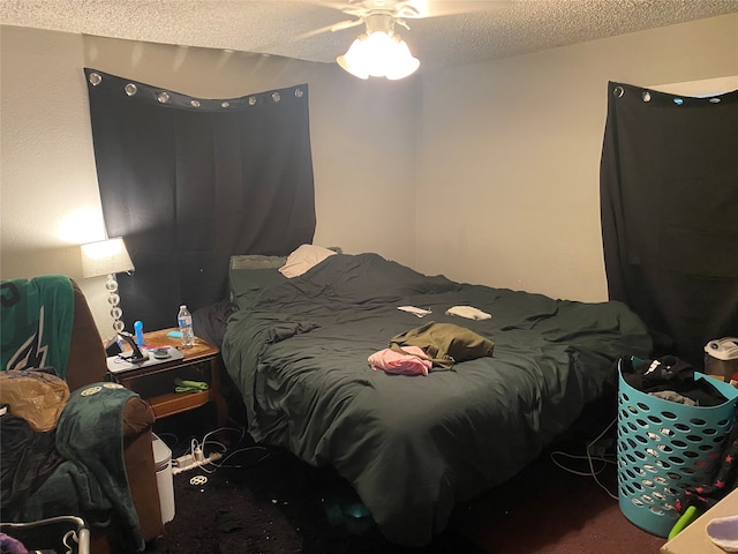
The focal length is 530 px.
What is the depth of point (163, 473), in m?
2.12
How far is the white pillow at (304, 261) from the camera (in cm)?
346.7
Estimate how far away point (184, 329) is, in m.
2.81
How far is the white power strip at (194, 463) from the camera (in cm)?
258.4
